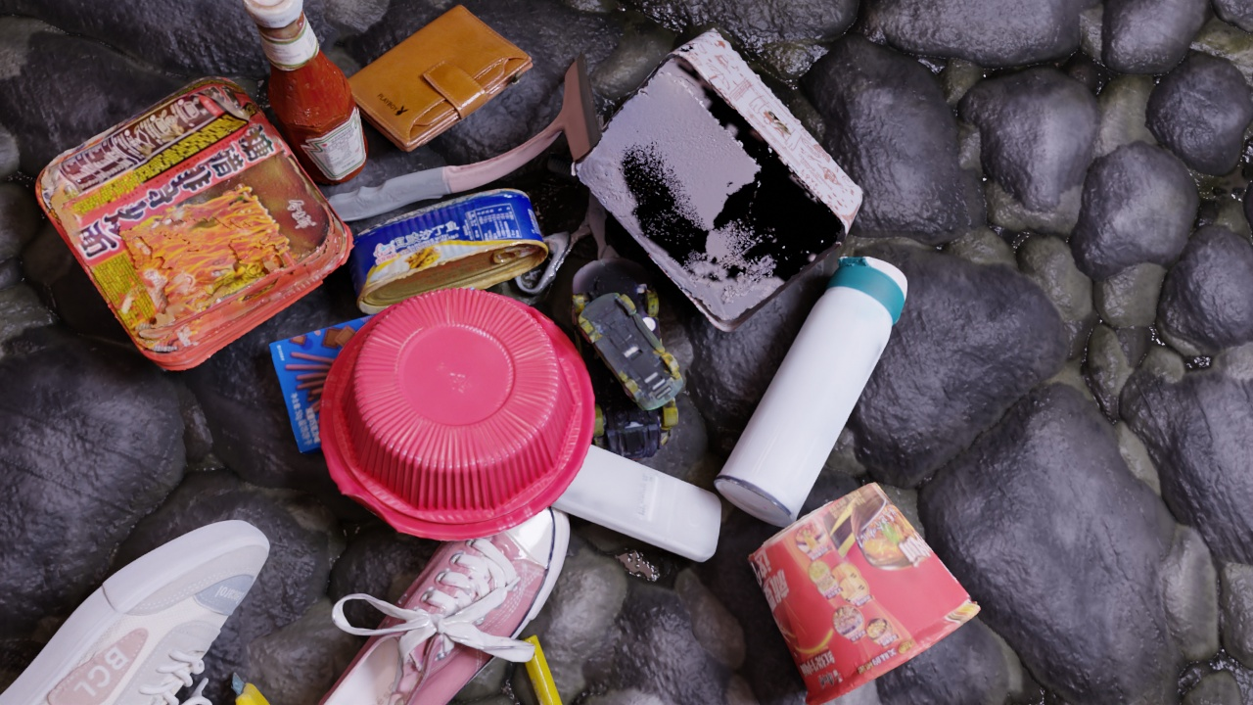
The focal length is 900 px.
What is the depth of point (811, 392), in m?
0.66
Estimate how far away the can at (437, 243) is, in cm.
68.1
